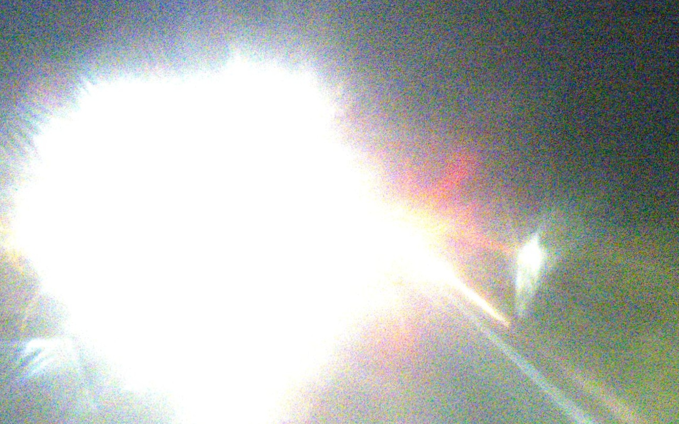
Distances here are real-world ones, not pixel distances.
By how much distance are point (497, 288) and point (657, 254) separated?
261 cm

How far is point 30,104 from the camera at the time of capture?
174 ft

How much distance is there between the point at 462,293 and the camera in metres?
28.3

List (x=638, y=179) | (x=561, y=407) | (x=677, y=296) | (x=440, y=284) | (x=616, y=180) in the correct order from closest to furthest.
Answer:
(x=561, y=407)
(x=677, y=296)
(x=440, y=284)
(x=638, y=179)
(x=616, y=180)

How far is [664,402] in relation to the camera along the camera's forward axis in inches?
491

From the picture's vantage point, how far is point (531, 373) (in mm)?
17066

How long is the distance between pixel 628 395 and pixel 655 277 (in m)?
12.6

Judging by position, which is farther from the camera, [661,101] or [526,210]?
[661,101]

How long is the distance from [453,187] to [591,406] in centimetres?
1389

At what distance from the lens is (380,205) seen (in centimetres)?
2829

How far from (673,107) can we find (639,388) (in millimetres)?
26468

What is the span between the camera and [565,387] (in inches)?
612

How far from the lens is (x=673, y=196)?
39109 mm

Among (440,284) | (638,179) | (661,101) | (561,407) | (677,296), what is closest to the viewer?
(561,407)

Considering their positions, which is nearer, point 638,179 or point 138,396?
point 138,396

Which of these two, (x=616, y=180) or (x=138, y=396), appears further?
(x=616, y=180)

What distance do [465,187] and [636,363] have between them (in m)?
13.1

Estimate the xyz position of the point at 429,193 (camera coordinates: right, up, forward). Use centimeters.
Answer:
(139, 29, 2826)

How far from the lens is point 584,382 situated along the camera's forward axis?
596 inches

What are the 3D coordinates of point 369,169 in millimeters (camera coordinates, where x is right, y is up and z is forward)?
(458, 656, 28193)

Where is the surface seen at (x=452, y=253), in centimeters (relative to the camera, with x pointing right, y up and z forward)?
(177, -65, 2854)

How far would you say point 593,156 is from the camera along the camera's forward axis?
5276cm

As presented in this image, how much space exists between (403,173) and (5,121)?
2676 cm
